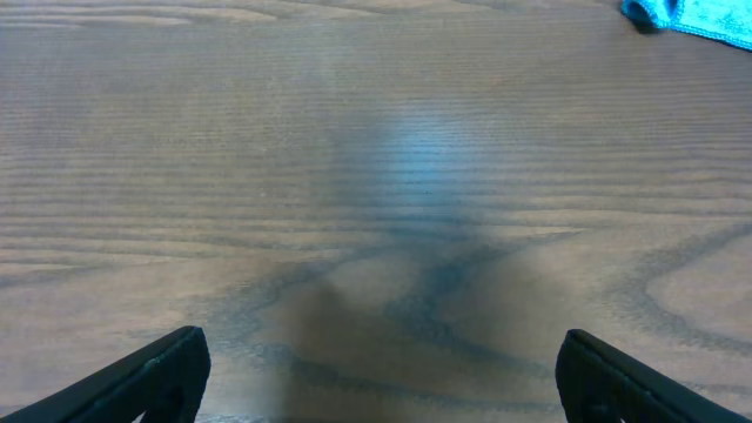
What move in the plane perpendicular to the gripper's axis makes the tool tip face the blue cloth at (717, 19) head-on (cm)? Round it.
24 to the right; 8 up

